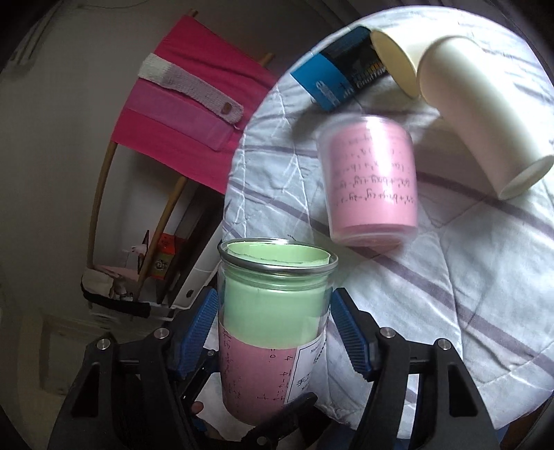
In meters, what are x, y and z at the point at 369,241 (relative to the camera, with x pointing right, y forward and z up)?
(0.060, 0.123, -0.003)

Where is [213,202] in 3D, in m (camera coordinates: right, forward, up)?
(-0.353, 1.231, 0.206)

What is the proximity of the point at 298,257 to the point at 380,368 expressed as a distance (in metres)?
0.090

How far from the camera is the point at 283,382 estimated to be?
10.3 cm

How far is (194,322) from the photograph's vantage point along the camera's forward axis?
0.086 m

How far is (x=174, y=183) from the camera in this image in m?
1.333

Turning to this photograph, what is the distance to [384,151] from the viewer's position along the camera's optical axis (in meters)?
0.098

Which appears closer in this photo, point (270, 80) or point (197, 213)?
point (270, 80)

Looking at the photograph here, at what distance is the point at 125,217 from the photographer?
1.332 m

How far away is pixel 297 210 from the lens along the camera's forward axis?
211 mm

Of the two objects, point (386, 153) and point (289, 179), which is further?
point (289, 179)

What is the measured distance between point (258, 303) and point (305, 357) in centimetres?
4.5

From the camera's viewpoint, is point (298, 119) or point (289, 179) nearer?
point (289, 179)

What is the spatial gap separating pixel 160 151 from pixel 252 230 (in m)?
0.918

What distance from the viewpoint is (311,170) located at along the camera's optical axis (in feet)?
0.693

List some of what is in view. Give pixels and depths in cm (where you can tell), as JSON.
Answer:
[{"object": "yellow-lined cup", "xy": [395, 62]}, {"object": "blue-black tube", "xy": [336, 73], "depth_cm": 15.9}, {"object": "white paper cup", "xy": [485, 121]}, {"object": "quilted round table", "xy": [450, 277], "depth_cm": 9.3}]

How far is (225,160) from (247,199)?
2.723 ft

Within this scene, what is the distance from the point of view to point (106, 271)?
1.269m
